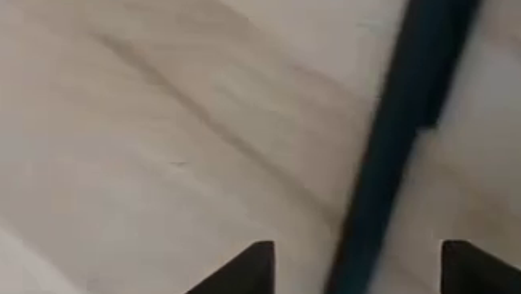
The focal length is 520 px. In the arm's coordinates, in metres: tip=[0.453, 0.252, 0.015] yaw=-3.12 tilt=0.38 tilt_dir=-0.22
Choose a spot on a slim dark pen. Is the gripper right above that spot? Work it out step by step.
Slim dark pen: pixel (393, 135)
Going straight down, the gripper lands at: (366, 246)
Error right in the picture ≈ 0.006 m
Error up in the picture ≈ 0.026 m
Picture right, in the arm's axes = (cos(yaw), sin(yaw)) = (cos(-3.12), sin(-3.12)) = (-1.000, -0.022)
Picture up, in the arm's axes = (-sin(yaw), cos(yaw)) = (0.022, -1.000)
Move = error right × picture right + error up × picture up = 0.006 × (-1.000, -0.022) + 0.026 × (0.022, -1.000) = (-0.005, -0.026) m
New position = tip + move = (0.453, 0.252) + (-0.005, -0.026) = (0.448, 0.226) m
Length of the move = √((-0.005)² + (-0.026)²) = 0.026 m
Lined up (within 0.02 m)? 0.026 ≥ 0.02, so no
